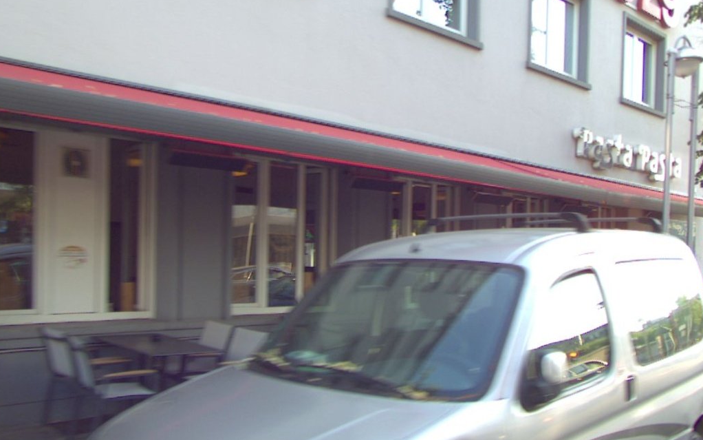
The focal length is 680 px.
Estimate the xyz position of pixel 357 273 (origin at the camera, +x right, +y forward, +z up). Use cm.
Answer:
(3, 357, -27)

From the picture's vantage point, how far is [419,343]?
4234 mm

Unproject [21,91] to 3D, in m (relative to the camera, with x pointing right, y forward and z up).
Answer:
(-1.95, 3.94, 0.73)

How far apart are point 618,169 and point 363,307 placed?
11.8 meters

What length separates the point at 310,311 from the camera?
3515 mm

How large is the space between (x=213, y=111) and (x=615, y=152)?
9.90 meters

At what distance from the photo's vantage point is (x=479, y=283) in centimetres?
368

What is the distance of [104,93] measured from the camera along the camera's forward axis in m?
4.32

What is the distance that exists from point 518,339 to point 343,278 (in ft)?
3.03

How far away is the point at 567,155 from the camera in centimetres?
1240

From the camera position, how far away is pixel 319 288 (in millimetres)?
3710

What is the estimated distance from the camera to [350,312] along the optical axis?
3211mm

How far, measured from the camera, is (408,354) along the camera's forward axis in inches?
168

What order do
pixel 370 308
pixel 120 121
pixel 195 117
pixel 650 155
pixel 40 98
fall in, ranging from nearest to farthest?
pixel 370 308 < pixel 40 98 < pixel 120 121 < pixel 195 117 < pixel 650 155

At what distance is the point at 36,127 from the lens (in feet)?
20.0

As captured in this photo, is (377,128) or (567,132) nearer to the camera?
(377,128)

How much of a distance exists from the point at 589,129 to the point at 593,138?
245mm

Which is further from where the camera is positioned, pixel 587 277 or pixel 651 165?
pixel 651 165

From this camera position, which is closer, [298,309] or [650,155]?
[298,309]

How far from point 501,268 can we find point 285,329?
111 cm

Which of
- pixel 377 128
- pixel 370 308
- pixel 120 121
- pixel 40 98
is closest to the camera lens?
pixel 370 308

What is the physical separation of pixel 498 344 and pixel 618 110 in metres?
10.2

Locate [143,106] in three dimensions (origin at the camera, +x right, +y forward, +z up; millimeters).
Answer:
(-1388, 4503, 721)
